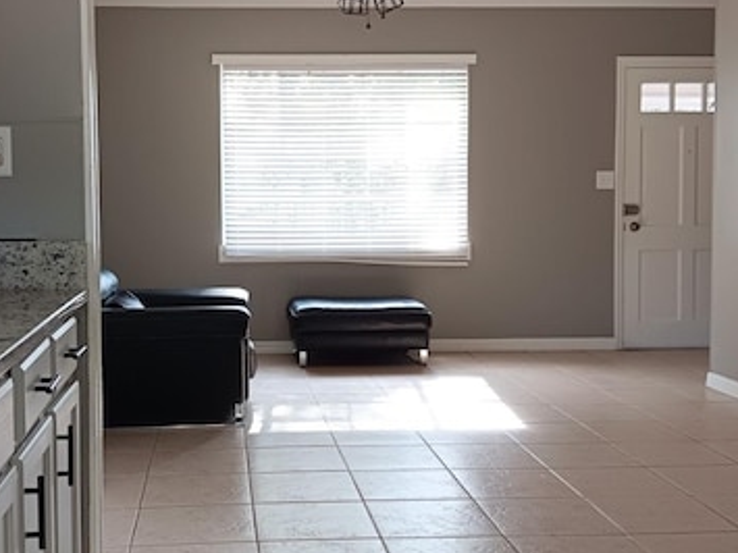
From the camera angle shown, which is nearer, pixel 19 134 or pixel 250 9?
pixel 19 134

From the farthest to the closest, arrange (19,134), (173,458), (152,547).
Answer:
(173,458) → (152,547) → (19,134)

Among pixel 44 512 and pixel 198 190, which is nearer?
pixel 44 512

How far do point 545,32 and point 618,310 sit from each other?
209 centimetres

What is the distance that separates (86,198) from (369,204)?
4.64 meters

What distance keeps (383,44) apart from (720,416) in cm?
338

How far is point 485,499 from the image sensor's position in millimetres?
3691

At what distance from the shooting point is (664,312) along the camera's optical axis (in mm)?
7294

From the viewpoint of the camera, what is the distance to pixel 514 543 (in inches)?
128

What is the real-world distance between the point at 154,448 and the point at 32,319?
261 cm

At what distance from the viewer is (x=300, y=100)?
22.5 feet

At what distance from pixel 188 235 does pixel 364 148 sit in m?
1.42

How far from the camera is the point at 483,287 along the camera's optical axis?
7120mm

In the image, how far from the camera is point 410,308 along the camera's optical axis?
6.37 m

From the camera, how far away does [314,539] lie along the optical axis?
323cm

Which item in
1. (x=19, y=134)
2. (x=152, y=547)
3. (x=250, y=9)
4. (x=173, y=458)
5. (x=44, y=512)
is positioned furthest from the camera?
(x=250, y=9)

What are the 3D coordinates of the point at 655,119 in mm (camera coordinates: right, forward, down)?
(2063, 7166, -1140)

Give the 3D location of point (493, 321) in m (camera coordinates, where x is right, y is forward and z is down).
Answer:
(0.90, 7.15, 0.33)

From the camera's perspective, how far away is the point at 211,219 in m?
6.79

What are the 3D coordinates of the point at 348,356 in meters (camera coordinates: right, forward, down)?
(-0.15, 6.55, 0.54)

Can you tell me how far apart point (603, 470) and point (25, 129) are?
2.82 meters

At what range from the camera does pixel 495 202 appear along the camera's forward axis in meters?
7.08

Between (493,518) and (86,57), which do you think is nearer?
(86,57)
